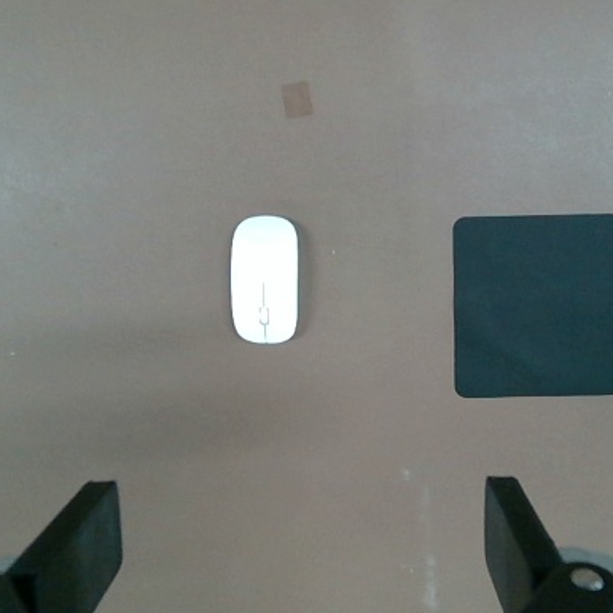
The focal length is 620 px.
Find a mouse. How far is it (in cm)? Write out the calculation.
Position in the image: (266, 253)
Opposite edges: (265, 215), (265, 343)
Span in the image = 343 - 215 = 128 px
Actual span ≈ 11.2 cm
Distance = focal length · actual span / span in the image = 620 · 11.2 / 128 = 54.2 cm
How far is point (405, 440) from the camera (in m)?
0.558
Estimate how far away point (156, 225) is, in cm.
54.9
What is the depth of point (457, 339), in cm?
54.9
